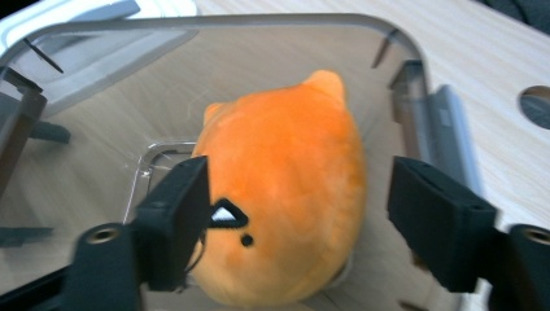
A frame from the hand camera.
depth at the point at x=455, y=156 (inches)	5
distance from the point at x=484, y=153 to the point at x=334, y=178 (inches)	8
lens-to-point at x=223, y=197 distance (inches)	5
farther of the point at x=334, y=178 and the point at x=484, y=153	point at x=484, y=153
the point at x=61, y=35 depth value (inches)	7
the point at x=306, y=172 depth (from camera) (inches)	6
